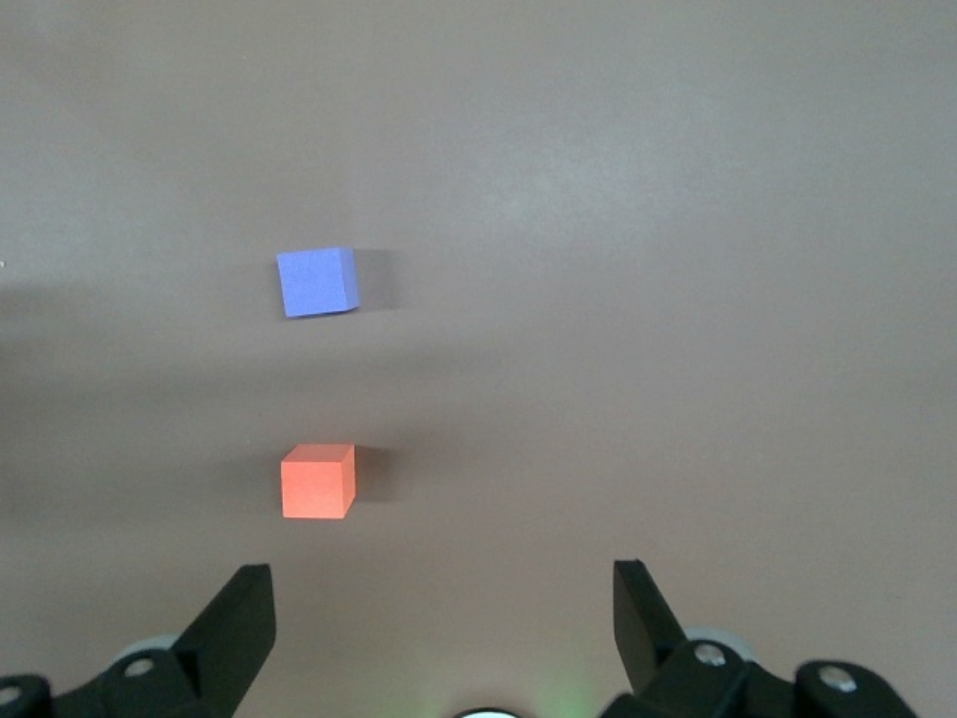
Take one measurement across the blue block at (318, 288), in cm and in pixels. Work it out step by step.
Physical span ≈ 5.9 cm
Endpoints: (314, 250), (321, 313)
Span in the image = √((321 - 314)² + (313 - 250)²) = 63 px
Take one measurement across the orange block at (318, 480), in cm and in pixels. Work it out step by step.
Physical span ≈ 7.7 cm
Endpoints: (318, 445), (318, 518)
Span in the image = 518 - 445 = 73 px
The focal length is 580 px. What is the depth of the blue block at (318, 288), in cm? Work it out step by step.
Depth = focal length · physical span / span in the image = 580 · 5.9 / 63 = 54.3 cm
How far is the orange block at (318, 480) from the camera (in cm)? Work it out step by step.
Depth = focal length · physical span / span in the image = 580 · 7.7 / 73 = 61.2 cm
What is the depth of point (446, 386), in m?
0.625
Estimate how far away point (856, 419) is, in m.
0.630
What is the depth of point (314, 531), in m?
0.656
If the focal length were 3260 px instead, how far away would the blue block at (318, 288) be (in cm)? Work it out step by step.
Depth = focal length · physical span / span in the image = 3260 · 5.9 / 63 = 305.3 cm
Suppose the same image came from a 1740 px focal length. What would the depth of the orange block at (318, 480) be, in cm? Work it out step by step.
Depth = focal length · physical span / span in the image = 1740 · 7.7 / 73 = 183.5 cm
